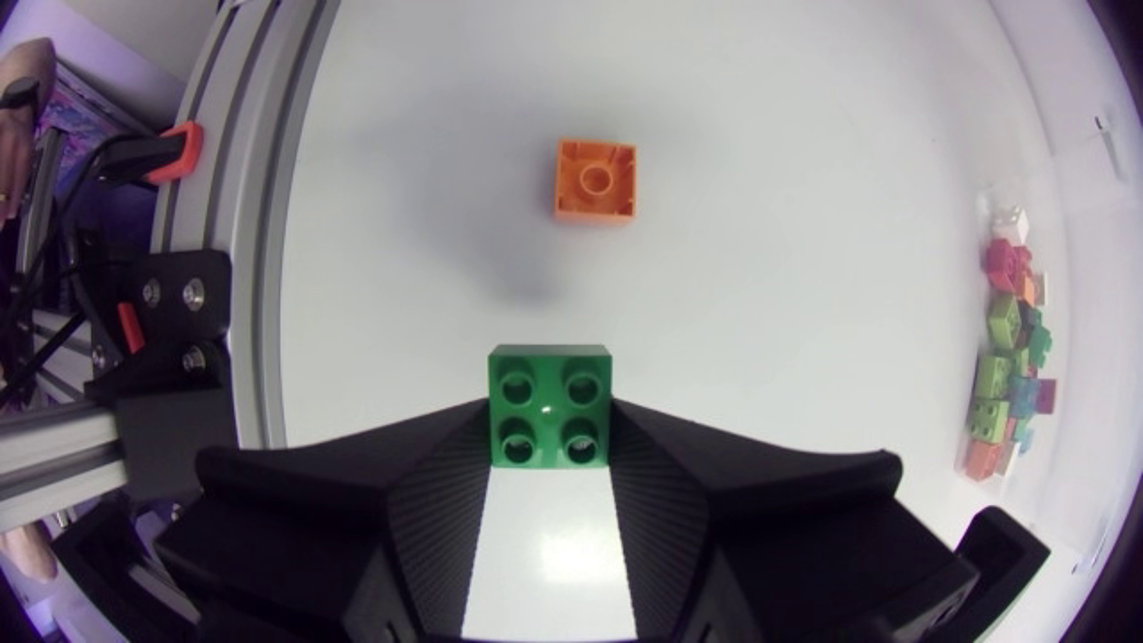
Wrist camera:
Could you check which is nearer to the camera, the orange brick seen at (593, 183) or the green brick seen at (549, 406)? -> It looks like the green brick is nearer.
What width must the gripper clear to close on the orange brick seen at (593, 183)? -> Probably around 1.3 inches.
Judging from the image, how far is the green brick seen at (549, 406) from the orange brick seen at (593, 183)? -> Around 3.8 inches.
